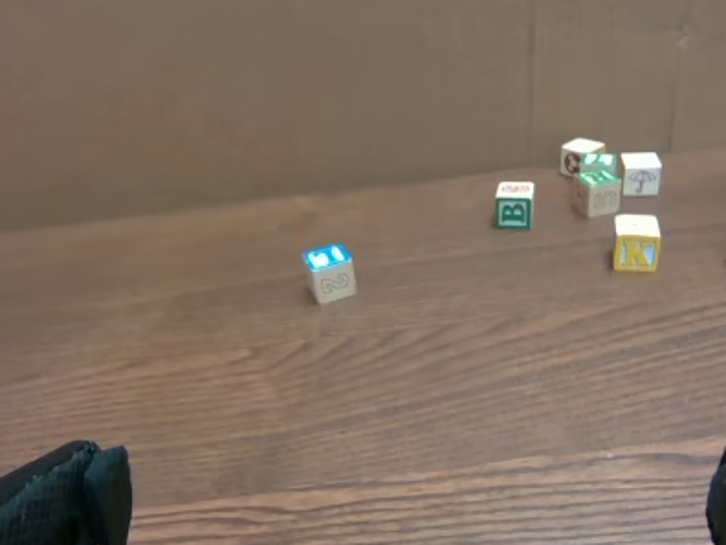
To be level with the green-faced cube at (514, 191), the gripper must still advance 16 inches.
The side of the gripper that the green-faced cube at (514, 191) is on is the right.
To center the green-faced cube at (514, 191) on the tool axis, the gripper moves 4 inches to the right and 4 inches down.
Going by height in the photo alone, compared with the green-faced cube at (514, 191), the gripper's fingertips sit lower.
